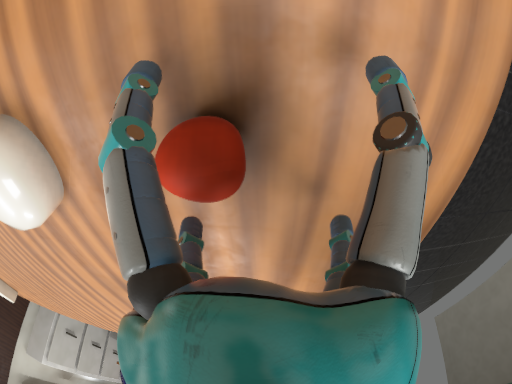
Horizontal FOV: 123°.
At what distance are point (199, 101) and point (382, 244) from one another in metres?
0.13

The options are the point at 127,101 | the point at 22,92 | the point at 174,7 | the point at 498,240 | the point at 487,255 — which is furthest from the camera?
the point at 487,255

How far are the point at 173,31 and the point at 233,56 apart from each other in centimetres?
3.8

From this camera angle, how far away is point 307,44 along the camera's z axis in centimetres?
11.3

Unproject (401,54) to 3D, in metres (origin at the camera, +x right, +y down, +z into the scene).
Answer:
(0.089, -0.084, 0.110)

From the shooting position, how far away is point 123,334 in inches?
1.79

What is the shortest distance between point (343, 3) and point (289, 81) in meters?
0.06

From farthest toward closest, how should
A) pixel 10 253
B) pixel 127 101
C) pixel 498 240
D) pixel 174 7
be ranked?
1. pixel 498 240
2. pixel 10 253
3. pixel 174 7
4. pixel 127 101

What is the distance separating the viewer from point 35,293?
25.52 inches

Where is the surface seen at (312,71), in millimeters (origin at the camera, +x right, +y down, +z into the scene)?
(33, -71, 125)

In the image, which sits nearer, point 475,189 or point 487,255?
point 475,189

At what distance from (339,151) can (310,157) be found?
2.2cm

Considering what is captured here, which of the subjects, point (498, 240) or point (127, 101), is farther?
point (498, 240)

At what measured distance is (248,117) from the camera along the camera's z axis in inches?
5.81

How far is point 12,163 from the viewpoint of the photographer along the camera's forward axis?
126mm

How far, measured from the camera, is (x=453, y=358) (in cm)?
329.8

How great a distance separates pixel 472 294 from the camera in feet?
10.94

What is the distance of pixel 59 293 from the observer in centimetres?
52.2

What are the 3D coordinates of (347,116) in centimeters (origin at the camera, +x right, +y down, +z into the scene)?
(6.0, -5.0, 14.4)

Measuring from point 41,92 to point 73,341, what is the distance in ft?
12.89

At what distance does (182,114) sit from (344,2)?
0.12m

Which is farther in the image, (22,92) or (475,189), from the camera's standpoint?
(475,189)

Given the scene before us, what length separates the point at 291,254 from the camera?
0.26 m
